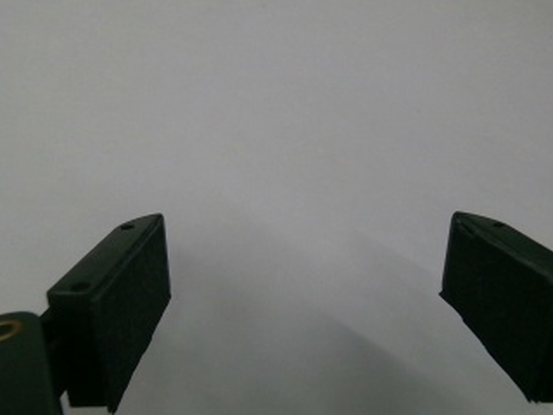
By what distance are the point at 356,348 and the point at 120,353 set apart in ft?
0.269

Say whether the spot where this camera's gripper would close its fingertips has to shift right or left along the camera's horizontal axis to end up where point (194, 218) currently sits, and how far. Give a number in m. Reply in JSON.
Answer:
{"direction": "left", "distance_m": 0.039}

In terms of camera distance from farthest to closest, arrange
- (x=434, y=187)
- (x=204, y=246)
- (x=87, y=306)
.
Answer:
(x=434, y=187), (x=204, y=246), (x=87, y=306)

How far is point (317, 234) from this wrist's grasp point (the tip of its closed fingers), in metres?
0.040

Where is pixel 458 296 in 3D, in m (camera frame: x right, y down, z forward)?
(0.045, 0.022, 0.092)

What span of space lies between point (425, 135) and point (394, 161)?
1.27 inches

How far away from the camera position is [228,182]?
157mm

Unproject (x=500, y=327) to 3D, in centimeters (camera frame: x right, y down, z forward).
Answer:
(4.7, 2.5, 7.9)

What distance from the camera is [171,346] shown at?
115 mm

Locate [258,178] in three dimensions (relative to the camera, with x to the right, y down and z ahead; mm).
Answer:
(-8, -12, 162)

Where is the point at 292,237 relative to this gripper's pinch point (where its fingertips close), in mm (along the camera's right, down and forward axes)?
(-2, 3, 35)

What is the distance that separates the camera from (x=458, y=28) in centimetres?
28.5

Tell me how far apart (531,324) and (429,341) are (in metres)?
0.068

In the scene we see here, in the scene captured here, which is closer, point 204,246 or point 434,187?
point 204,246

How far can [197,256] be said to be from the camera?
0.441 ft

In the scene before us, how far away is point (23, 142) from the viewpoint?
0.487 feet

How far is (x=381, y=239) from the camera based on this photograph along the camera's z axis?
0.512ft

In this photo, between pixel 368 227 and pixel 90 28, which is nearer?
pixel 368 227

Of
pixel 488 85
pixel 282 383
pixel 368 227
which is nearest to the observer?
pixel 282 383

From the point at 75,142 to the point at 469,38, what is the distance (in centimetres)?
27.6

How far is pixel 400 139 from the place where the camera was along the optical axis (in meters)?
0.196

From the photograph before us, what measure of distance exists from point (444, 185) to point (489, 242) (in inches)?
4.28

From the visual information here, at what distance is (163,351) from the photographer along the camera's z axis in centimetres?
11.3

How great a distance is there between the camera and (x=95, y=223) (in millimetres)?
134

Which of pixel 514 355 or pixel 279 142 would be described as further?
pixel 279 142

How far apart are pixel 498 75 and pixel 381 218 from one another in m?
0.171

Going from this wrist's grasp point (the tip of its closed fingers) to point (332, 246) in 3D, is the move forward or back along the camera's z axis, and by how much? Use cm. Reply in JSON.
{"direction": "forward", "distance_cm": 3.7}
